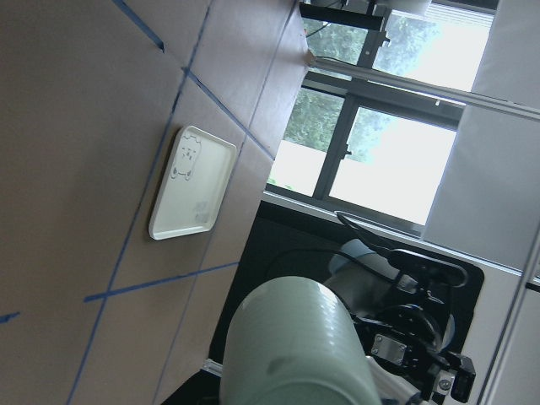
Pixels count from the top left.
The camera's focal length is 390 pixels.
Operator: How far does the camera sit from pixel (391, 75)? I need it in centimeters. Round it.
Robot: About 135 centimeters.
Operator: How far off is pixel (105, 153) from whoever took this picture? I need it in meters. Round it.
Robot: Around 0.53 meters.
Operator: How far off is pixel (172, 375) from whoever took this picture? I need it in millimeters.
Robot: 1094 millimeters or so.
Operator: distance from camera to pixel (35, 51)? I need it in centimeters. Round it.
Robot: I'd say 38 centimeters.
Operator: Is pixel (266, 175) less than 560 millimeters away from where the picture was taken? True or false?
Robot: false
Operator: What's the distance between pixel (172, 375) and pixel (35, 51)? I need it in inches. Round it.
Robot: Close to 37 inches.
